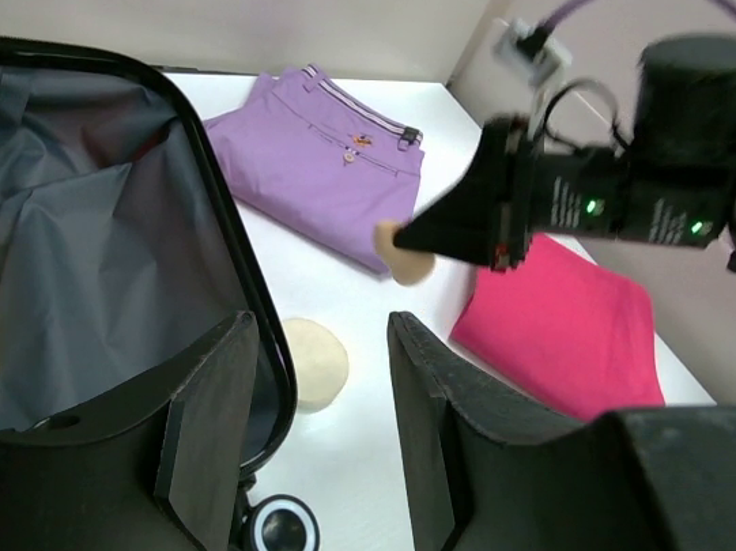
A curtain is raised over the photo from its bottom edge. Which of the black-and-white wheel or the beige egg-shaped sponge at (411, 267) gets covered first?
the black-and-white wheel

Which direction, right or left, would the beige egg-shaped sponge travel in this view if relocated to the gripper's other side?
left

Cutting a strip off one side of this photo to lose the beige egg-shaped sponge but keep the black-and-white wheel, which side should I cut, left or right?
right

